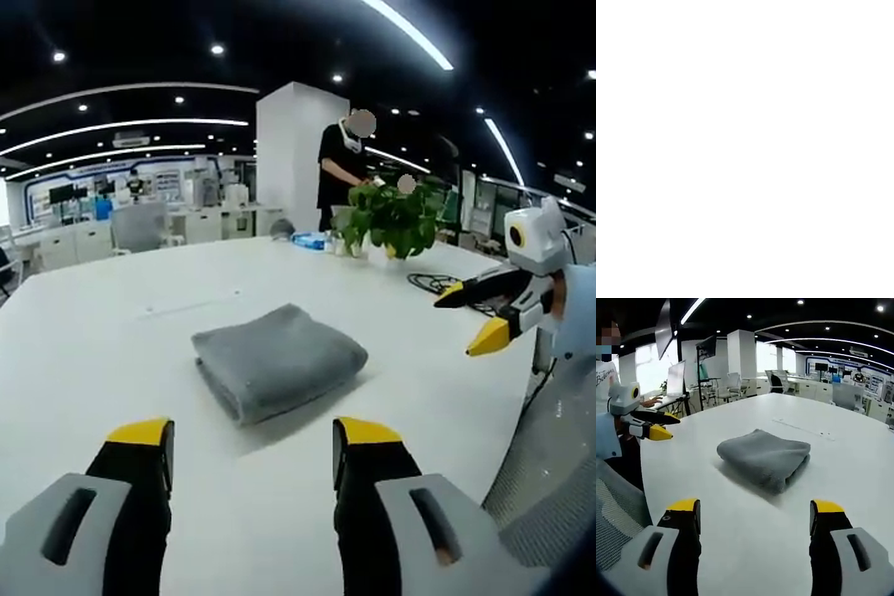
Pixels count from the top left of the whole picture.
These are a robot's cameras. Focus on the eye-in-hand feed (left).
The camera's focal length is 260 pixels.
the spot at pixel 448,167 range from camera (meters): 1.73
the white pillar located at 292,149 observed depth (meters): 3.15
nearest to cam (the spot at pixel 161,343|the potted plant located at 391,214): spot at pixel 161,343
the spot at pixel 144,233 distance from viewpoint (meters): 2.12
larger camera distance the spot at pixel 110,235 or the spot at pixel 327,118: spot at pixel 327,118
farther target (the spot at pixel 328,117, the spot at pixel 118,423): spot at pixel 328,117
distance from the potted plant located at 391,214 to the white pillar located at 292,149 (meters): 2.98
